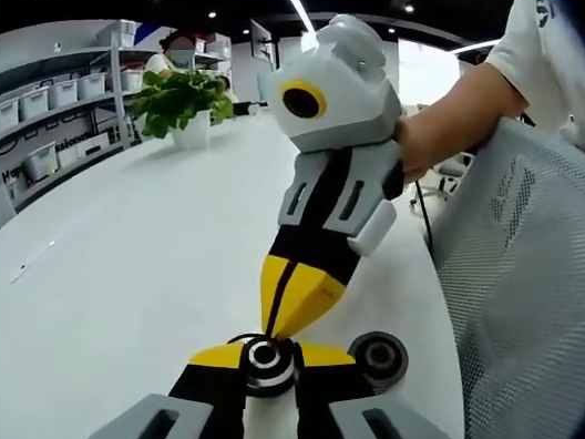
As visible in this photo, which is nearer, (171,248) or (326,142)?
(326,142)

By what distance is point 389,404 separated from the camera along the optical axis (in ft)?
0.161

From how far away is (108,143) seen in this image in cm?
181.8

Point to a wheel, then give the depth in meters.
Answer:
(267,364), 0.108 meters

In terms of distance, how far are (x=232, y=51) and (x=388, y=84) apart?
6182 millimetres

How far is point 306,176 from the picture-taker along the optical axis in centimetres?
16.5

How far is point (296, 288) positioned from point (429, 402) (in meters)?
0.124

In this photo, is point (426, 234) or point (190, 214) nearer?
point (426, 234)

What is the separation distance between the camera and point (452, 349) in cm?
13.1

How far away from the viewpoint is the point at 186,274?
0.694 ft

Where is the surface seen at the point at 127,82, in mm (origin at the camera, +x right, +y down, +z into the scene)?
(-1703, -1504, 1715)

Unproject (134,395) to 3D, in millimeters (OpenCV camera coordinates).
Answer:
(-109, 120, 100)

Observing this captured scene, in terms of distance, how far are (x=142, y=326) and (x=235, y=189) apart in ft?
0.921

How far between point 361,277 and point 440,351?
0.335 ft

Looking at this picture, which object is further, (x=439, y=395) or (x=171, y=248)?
(x=171, y=248)

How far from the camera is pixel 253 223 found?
0.293m

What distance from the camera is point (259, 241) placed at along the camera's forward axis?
0.260 meters

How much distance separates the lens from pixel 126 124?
73.26 inches
